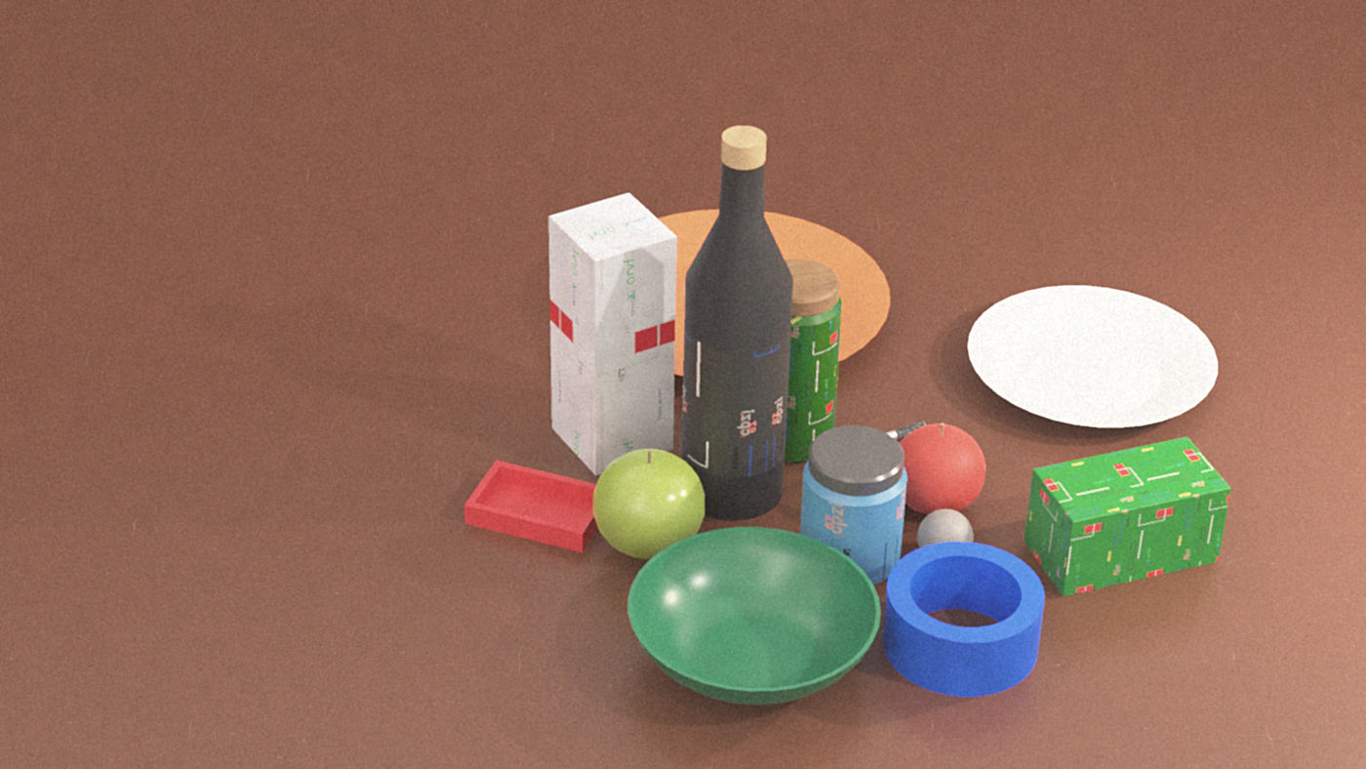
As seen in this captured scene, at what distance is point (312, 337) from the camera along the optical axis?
81.81 inches

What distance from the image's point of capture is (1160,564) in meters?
1.844

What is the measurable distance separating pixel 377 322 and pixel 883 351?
0.410 m

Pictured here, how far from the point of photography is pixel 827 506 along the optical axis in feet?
5.877

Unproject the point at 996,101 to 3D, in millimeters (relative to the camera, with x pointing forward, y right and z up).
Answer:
(2412, 292, 263)

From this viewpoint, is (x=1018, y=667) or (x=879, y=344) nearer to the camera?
(x=1018, y=667)

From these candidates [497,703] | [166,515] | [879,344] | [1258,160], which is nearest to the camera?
[497,703]

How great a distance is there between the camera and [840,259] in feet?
7.076

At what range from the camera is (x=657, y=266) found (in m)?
1.857

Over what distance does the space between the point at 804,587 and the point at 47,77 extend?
101.0cm

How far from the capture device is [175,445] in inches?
77.05

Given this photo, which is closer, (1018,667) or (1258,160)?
(1018,667)

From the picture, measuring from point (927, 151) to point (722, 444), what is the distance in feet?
1.888

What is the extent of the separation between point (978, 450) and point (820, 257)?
0.337 m

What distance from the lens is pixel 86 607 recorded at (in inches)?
70.97

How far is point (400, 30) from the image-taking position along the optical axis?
2507 millimetres

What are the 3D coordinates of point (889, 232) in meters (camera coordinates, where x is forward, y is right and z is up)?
(2.221, 0.177, 0.130)
